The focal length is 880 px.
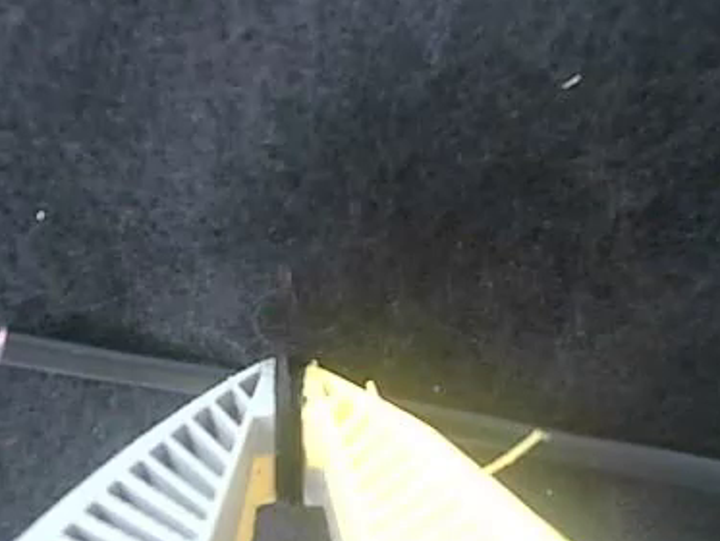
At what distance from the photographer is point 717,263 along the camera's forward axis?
4.10 inches

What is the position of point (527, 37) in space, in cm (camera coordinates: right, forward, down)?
(1.9, 9.7, -2.6)

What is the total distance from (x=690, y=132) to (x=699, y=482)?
4.5cm

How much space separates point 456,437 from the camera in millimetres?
111

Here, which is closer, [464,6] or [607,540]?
[464,6]

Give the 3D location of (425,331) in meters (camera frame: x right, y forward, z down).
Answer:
(0.008, 0.108, 0.008)

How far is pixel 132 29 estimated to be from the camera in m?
0.099

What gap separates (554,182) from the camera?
4.01 inches

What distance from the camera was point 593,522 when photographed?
0.116m

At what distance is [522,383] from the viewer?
4.33 inches

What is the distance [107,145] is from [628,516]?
0.266ft

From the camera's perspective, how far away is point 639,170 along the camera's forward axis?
3.98 inches

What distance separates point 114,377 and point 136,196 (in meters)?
0.024

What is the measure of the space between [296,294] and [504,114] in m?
0.033

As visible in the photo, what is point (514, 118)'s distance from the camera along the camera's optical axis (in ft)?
0.328
